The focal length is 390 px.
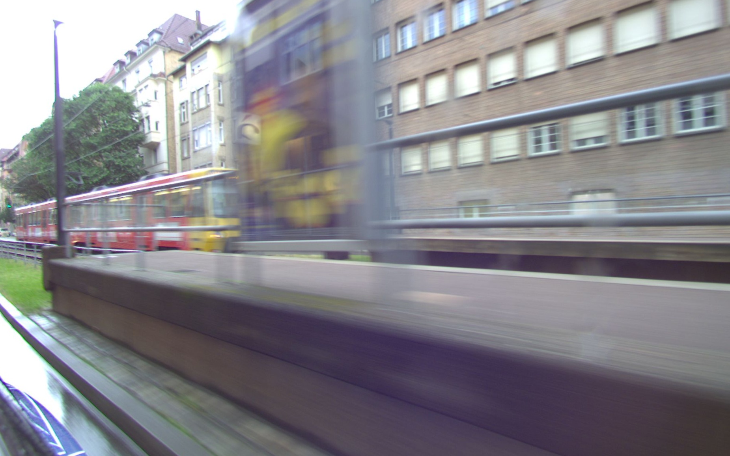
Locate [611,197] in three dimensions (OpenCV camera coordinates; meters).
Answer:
(0.91, -0.11, 1.47)

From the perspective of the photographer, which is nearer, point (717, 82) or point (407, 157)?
point (717, 82)

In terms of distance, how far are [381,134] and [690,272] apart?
8.67 metres

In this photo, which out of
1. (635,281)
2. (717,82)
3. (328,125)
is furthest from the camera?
(635,281)

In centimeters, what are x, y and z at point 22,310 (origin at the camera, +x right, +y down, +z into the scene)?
(-616, 144, 695)

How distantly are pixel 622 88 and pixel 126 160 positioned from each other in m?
44.1

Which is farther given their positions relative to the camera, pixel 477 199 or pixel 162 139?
pixel 162 139

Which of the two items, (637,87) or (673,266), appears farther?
(673,266)

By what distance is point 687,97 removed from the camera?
4.52 feet

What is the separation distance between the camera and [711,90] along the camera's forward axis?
1248 millimetres

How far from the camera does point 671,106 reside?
52.9 inches

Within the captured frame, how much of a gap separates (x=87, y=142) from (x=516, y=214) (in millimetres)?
45943

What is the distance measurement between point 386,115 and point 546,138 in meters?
0.89

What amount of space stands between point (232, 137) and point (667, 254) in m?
8.26

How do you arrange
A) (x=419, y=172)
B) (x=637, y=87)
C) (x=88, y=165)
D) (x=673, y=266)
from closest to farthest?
(x=637, y=87) → (x=419, y=172) → (x=673, y=266) → (x=88, y=165)

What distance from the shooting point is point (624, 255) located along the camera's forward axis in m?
8.03

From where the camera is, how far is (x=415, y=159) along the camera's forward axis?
6.50 ft

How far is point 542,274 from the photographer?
3.39 meters

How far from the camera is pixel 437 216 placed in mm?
1933

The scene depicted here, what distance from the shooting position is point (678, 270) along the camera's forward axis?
8049 millimetres

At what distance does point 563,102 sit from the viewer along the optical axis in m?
1.55

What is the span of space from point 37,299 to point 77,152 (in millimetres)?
37450

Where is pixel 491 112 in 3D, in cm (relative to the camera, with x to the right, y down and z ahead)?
(55, -49, 172)
